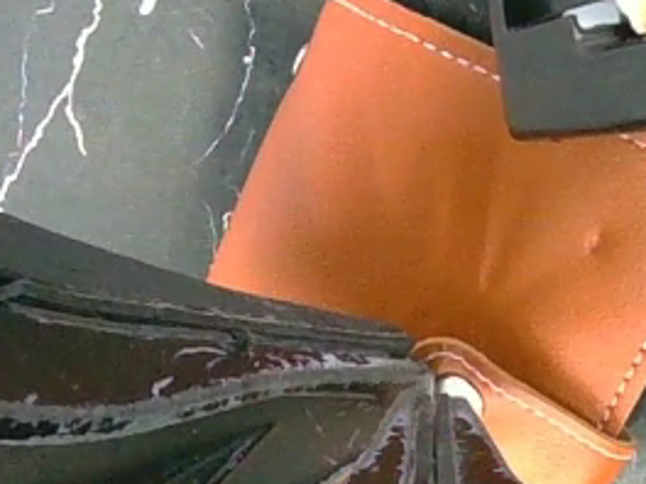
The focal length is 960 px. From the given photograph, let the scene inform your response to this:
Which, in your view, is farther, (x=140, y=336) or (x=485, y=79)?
(x=485, y=79)

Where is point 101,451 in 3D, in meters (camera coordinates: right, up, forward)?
(-0.025, -0.024, 0.114)

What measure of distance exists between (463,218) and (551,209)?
0.048 ft

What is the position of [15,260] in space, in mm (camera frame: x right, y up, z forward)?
(-34, -2, 112)

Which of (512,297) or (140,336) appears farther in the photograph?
(512,297)

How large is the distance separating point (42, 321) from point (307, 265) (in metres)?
0.071

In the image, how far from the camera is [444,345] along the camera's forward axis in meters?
0.157

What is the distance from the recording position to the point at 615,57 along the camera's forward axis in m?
0.106

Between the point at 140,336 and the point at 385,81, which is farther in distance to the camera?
the point at 385,81

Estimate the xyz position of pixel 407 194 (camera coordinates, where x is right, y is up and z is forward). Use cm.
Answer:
(1.4, 0.8, 16.1)

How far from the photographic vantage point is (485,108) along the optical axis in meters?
0.154

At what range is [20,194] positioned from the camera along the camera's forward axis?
0.696 ft

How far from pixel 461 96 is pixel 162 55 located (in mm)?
65

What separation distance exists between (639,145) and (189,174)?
0.090 metres

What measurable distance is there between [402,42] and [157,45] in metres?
0.055

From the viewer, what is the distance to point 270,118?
0.606 ft

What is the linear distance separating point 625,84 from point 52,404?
69mm

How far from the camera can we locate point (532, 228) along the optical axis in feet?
0.500

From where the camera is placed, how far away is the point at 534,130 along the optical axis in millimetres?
126

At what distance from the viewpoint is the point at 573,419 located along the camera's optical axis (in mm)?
152

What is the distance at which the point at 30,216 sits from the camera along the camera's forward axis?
21.2 cm
